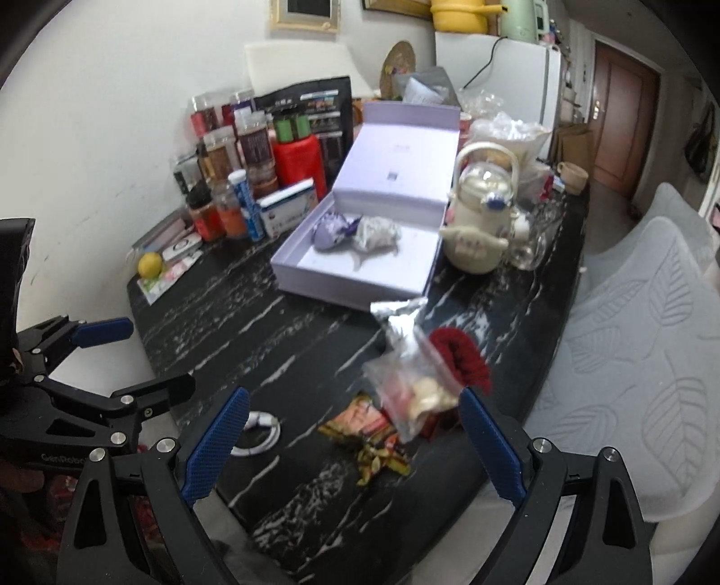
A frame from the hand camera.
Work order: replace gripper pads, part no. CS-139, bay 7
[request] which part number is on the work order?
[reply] CS-139
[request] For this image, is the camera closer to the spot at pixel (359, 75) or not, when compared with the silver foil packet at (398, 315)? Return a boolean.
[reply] False
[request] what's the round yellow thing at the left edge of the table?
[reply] It looks like a lemon or a similar small yellow fruit.
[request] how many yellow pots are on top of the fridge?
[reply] just one
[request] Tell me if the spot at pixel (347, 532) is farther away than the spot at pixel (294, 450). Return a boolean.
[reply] False
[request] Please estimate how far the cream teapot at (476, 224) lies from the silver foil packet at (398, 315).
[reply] 6.5 inches
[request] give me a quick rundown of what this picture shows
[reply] A black marble-look table cluttered with jars, an open box, a kettle and snack packets, with black and blue gripper jaws in front and grey covered chairs on the right.
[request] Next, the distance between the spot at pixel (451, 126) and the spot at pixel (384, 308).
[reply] 18.1 inches
